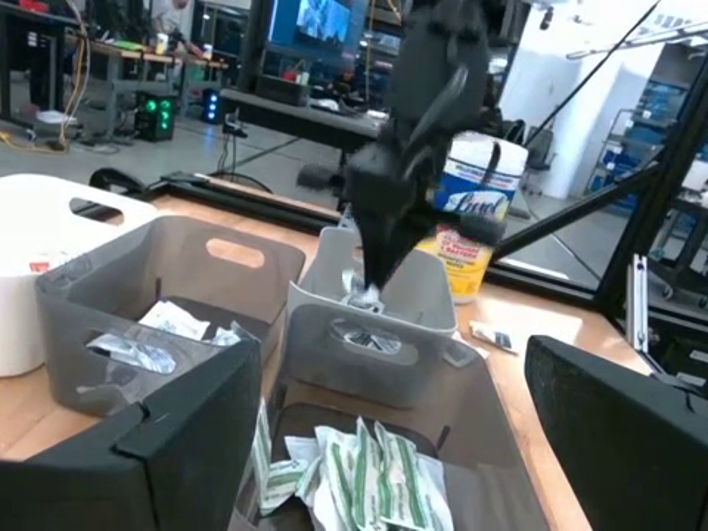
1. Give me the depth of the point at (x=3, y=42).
3.48 meters.
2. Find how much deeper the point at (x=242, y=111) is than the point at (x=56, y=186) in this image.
0.87 meters.
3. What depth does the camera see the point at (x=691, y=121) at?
0.68 meters.
